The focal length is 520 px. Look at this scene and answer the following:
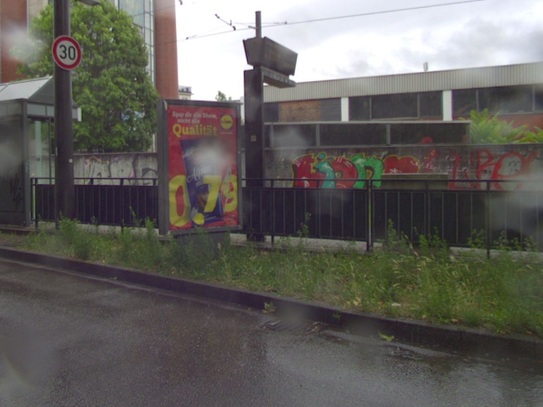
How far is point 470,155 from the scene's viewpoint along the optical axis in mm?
16933

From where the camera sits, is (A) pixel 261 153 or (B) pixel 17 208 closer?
(A) pixel 261 153

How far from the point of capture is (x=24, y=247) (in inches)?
326

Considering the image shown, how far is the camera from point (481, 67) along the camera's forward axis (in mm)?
22130

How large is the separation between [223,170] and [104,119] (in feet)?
86.7

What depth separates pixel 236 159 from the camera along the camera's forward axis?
25.1ft

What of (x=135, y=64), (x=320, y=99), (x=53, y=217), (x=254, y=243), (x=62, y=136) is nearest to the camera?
(x=254, y=243)

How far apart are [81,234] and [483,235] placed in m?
5.41

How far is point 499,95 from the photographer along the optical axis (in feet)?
84.7

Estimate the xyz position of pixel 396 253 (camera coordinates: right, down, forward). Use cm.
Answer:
(164, 65, 749)

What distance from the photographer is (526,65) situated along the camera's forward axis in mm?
21775

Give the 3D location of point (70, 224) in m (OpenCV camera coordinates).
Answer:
(-3.30, 0.36, 8.12)

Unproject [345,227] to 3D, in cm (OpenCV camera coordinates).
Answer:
(103, 32, 773)

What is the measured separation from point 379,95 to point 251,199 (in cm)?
1664

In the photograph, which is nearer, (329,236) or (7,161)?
(329,236)

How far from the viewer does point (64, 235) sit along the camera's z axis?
8185mm

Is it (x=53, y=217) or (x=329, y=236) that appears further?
(x=53, y=217)

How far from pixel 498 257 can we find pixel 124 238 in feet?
18.1

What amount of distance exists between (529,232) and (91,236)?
20.0ft

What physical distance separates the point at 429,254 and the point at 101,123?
27.3m

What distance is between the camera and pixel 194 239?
23.6 ft

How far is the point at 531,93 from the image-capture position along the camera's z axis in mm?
25504

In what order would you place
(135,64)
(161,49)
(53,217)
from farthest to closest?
(135,64) > (53,217) > (161,49)
